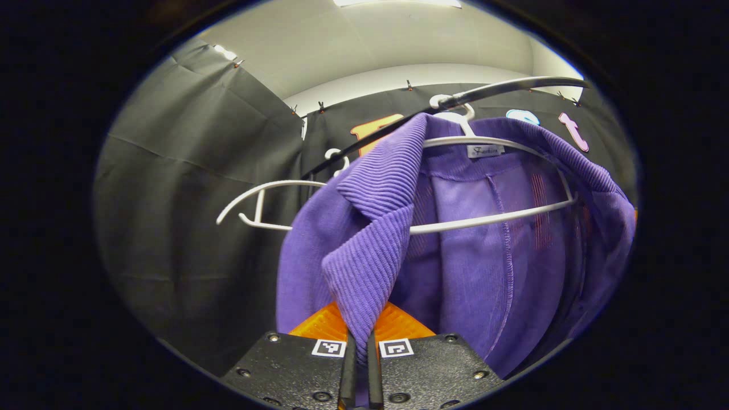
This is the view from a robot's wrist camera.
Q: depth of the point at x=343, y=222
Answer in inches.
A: 5.5
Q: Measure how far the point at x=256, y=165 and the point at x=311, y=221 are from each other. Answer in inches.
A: 27.7
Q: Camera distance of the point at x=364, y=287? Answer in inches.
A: 3.7
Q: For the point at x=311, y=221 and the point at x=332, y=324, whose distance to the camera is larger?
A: point at x=311, y=221
